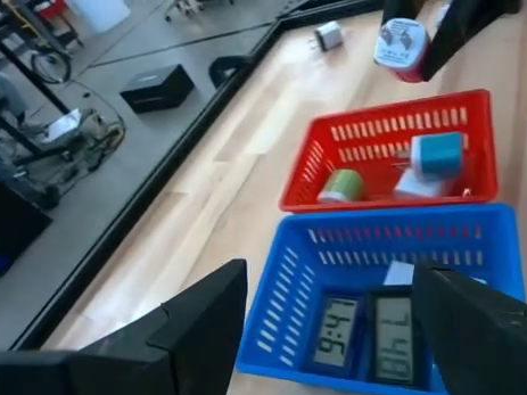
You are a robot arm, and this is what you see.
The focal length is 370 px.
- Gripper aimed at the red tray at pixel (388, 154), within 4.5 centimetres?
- no
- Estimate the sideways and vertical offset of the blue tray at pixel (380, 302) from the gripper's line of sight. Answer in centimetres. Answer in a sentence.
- Go 4.2 centimetres right and 8.4 centimetres down.
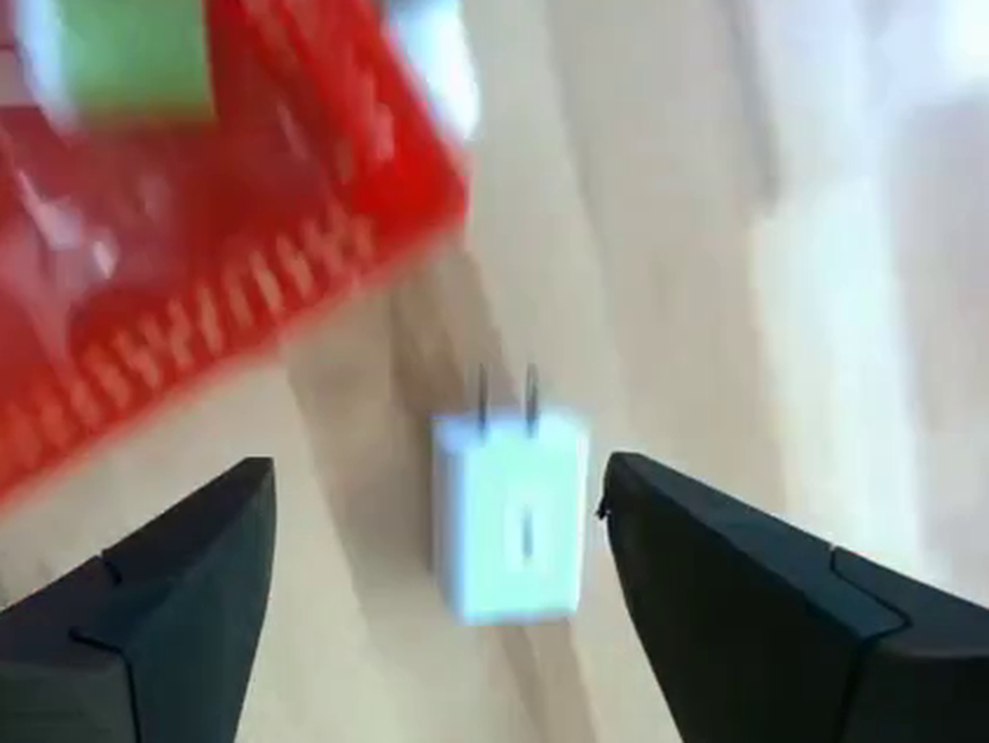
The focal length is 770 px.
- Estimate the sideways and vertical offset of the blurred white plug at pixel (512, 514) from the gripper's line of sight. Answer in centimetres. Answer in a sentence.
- Go 2.2 centimetres right and 4.9 centimetres down.
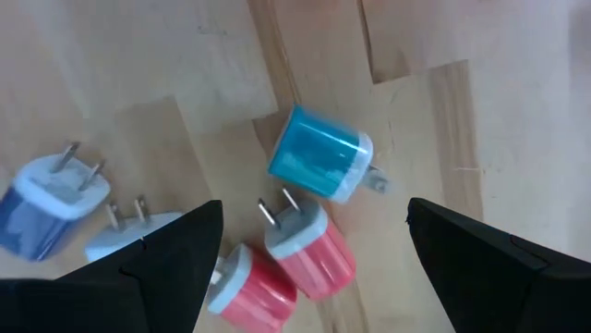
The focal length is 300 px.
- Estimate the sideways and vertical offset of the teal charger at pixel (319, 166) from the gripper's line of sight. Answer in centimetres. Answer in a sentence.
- Go 0.1 centimetres left and 1.3 centimetres up.
